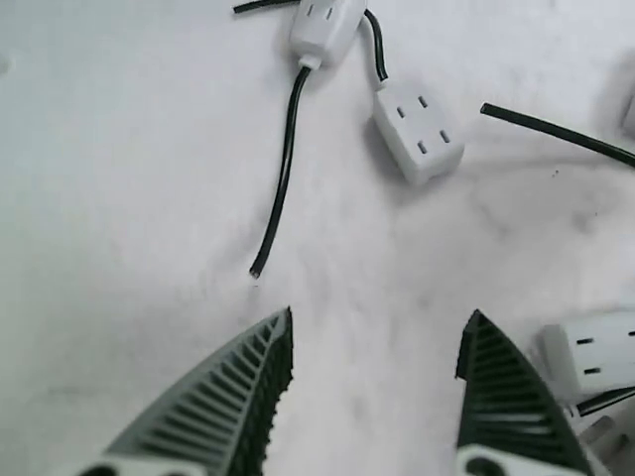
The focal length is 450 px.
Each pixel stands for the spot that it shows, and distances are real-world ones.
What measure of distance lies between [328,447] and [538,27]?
0.242 m

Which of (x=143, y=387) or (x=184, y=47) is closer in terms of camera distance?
(x=143, y=387)

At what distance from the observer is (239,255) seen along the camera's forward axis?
239mm

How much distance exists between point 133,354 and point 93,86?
163 millimetres

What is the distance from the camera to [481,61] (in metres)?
0.241

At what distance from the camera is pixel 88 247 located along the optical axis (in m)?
0.252

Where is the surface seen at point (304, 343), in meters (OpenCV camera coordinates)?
(-0.007, 0.053, 0.225)

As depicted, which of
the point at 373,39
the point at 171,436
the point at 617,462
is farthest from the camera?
the point at 373,39

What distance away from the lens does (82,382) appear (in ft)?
0.776

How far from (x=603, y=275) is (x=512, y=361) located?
0.148m

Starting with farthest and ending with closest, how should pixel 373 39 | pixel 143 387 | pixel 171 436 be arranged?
pixel 373 39, pixel 143 387, pixel 171 436

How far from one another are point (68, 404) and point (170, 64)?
19.8 centimetres

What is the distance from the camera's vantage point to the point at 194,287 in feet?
0.783

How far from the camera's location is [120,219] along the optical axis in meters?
0.253

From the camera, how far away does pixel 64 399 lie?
236 millimetres

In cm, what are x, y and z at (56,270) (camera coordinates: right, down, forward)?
(-14.6, 1.8, 25.2)

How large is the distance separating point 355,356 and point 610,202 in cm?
14.4

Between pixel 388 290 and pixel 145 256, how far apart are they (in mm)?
133

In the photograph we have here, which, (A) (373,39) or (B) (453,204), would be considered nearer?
(B) (453,204)

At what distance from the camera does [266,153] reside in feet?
0.816

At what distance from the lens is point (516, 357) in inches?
3.83

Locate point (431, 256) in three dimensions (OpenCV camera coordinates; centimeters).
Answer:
(5.7, 0.9, 22.4)
